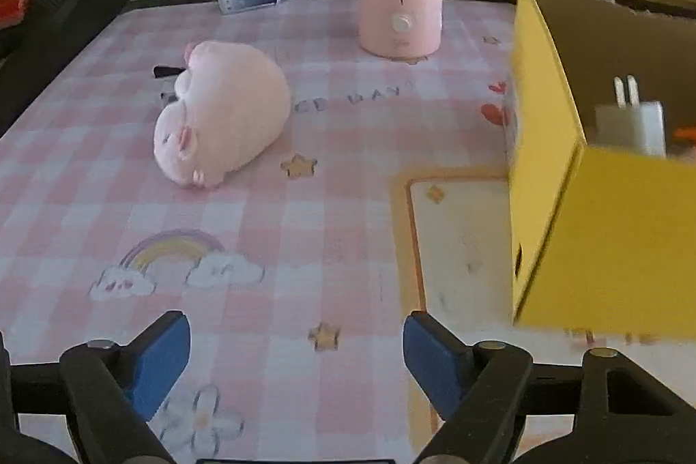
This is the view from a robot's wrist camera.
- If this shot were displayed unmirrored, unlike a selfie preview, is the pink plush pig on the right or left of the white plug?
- Left.
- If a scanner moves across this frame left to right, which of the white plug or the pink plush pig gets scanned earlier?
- The pink plush pig.
